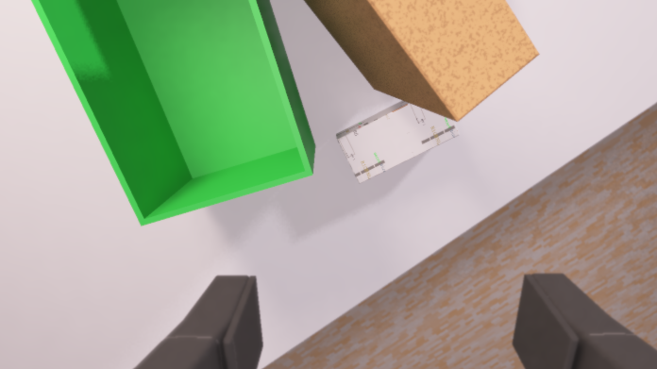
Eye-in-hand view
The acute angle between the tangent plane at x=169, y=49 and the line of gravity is 90 degrees.
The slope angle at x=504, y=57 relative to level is 0 degrees.
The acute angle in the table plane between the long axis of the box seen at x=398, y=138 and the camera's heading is 66 degrees.
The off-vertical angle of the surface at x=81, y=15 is 0 degrees.
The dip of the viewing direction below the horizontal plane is 76 degrees.
